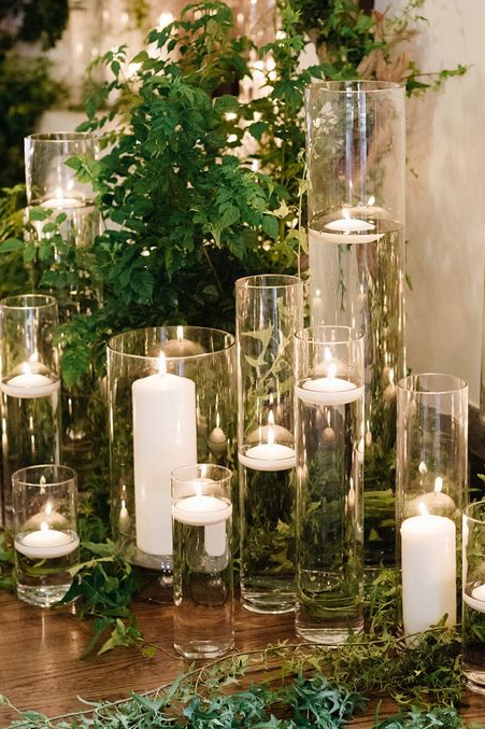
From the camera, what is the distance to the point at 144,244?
2.37 meters

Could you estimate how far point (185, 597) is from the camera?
1969 millimetres

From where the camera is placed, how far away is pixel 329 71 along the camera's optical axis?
8.06 feet

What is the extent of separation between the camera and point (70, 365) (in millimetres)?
2363

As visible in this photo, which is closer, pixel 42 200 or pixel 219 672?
pixel 219 672

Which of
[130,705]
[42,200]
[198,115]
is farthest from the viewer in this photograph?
[42,200]

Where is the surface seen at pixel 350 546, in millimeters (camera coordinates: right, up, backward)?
(148, -250, -1992)

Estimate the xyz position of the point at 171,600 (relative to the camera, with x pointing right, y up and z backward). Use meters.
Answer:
(-0.11, -0.36, -2.21)

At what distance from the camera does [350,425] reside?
198cm

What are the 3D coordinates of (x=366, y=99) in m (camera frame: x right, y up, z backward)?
(0.19, 0.41, -2.25)

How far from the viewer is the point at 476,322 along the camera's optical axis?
8.87 feet

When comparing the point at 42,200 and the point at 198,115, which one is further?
the point at 42,200

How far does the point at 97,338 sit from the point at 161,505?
14.4 inches

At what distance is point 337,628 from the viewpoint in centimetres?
201

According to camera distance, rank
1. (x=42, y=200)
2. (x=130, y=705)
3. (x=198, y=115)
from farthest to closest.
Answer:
(x=42, y=200) > (x=198, y=115) > (x=130, y=705)

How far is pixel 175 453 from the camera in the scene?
86.5 inches

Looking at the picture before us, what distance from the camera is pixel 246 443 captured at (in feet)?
7.12

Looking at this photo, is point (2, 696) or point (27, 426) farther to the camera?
point (27, 426)

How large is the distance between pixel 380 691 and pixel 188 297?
2.80ft

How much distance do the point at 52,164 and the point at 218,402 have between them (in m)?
0.82

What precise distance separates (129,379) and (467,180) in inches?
32.4

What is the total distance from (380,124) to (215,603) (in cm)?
80

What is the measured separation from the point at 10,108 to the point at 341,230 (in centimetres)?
261
